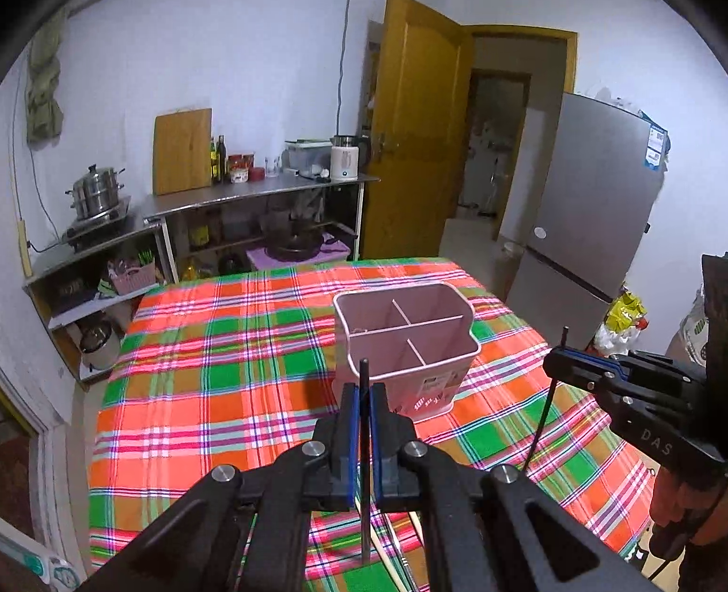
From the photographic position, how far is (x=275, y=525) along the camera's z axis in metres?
0.05

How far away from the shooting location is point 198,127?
3.737 feet

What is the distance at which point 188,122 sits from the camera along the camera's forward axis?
1.10m

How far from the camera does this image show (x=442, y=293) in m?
0.35

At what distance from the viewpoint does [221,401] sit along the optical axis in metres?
0.32

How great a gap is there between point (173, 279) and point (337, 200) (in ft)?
3.55

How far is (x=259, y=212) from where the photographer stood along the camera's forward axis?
5.088 feet

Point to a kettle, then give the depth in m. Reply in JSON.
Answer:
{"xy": [344, 160], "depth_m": 1.351}

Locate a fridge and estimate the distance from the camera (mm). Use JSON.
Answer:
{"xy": [592, 231], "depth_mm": 894}

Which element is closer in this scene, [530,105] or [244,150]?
[244,150]

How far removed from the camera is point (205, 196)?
1.13 meters

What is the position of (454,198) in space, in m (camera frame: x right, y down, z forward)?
(1.104, -1.212, 3.330)

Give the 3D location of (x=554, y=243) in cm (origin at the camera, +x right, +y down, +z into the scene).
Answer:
(82.9, -24.4, 106.1)

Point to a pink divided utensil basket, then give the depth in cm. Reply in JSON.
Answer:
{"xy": [407, 359], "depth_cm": 31.3}

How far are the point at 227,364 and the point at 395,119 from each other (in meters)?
1.64

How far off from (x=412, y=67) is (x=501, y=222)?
2144mm

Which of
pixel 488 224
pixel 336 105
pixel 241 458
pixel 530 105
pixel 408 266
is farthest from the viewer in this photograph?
pixel 488 224

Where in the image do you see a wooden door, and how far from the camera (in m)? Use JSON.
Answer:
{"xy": [417, 141], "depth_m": 1.664}

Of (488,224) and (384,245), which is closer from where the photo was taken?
(384,245)

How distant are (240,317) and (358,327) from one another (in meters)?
0.24

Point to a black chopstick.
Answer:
(364, 482)

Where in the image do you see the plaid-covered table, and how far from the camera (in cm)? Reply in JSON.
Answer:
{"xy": [218, 387], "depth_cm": 34.0}

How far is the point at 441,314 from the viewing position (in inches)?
14.15
